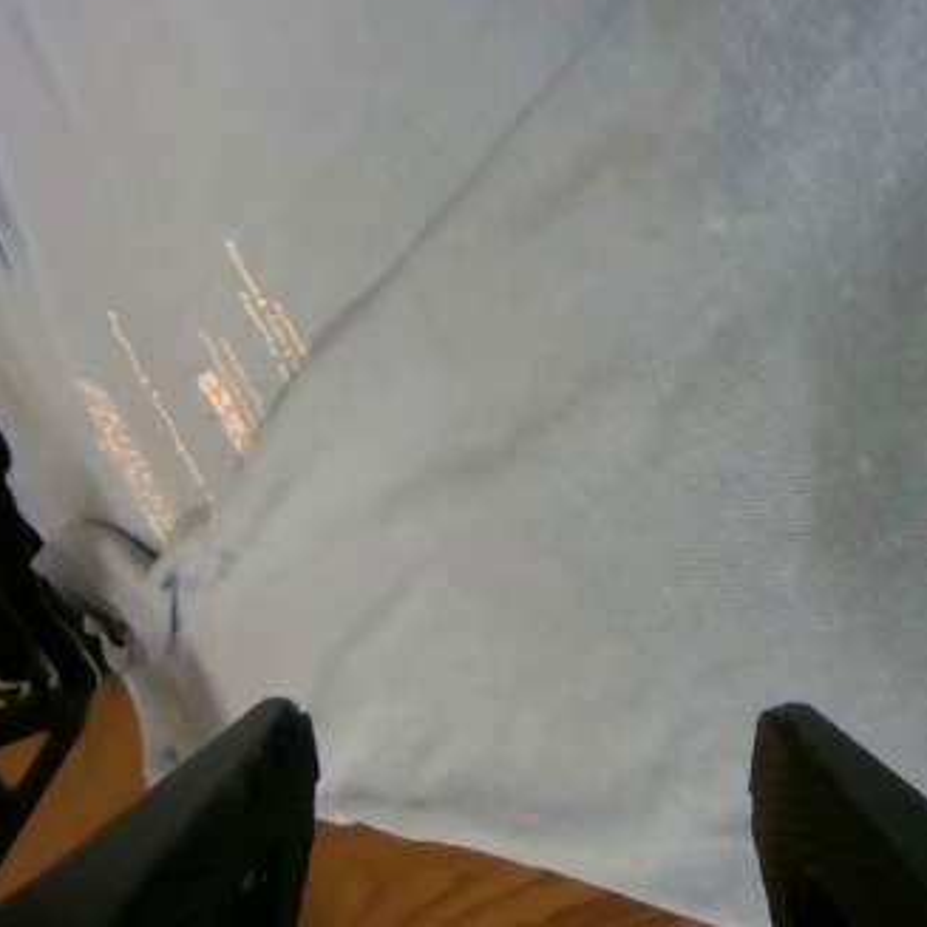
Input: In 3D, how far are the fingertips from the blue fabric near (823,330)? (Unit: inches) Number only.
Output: 3
